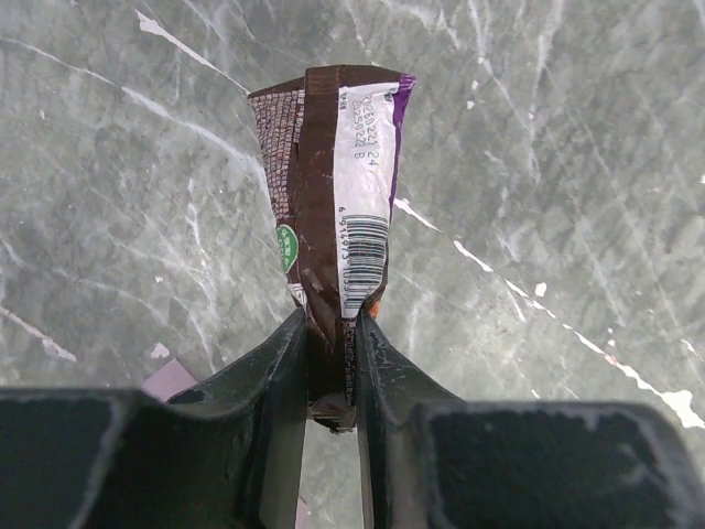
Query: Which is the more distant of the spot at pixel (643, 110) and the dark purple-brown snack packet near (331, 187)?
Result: The spot at pixel (643, 110).
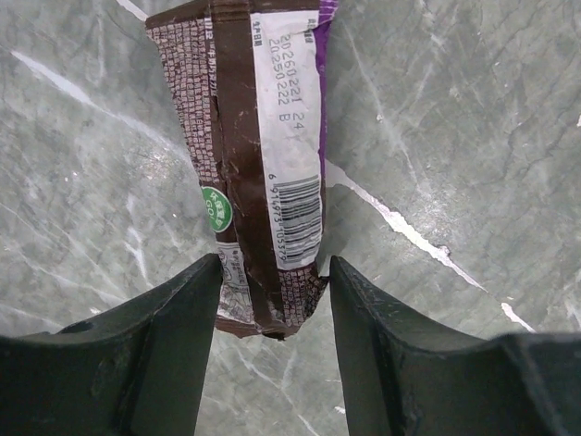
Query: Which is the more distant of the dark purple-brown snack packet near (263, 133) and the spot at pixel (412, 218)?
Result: The spot at pixel (412, 218).
